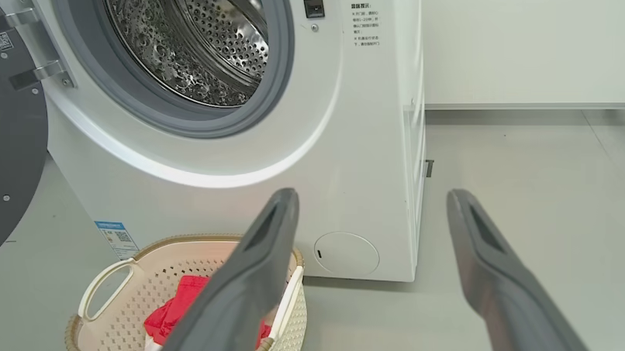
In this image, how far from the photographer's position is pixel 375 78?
44.6 centimetres

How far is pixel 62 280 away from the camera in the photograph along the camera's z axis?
843mm

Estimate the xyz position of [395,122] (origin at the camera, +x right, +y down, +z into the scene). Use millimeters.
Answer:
(102, -68, 470)

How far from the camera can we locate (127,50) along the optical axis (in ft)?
2.091

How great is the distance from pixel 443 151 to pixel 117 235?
792mm

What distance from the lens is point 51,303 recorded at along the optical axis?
2.583ft

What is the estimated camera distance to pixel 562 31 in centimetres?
87.4

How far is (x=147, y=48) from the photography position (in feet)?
2.642

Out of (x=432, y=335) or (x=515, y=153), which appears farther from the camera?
(x=515, y=153)

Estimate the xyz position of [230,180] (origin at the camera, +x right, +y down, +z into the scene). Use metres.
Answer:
(-0.124, 0.006, 0.603)

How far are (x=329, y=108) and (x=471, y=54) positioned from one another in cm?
65.5

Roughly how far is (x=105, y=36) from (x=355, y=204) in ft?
1.442

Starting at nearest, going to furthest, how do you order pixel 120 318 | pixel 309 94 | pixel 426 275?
pixel 309 94
pixel 120 318
pixel 426 275

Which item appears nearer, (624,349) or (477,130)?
(624,349)

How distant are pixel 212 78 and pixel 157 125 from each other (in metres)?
0.368

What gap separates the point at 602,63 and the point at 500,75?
0.244m

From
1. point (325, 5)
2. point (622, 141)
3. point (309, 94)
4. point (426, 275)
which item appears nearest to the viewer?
point (325, 5)

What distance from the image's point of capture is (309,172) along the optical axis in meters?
0.545

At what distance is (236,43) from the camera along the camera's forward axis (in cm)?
89.5

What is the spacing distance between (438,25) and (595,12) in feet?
1.193

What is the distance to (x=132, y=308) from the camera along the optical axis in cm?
60.1

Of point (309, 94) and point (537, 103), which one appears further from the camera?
point (537, 103)

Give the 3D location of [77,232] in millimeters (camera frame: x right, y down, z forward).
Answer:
(-574, 140, 991)
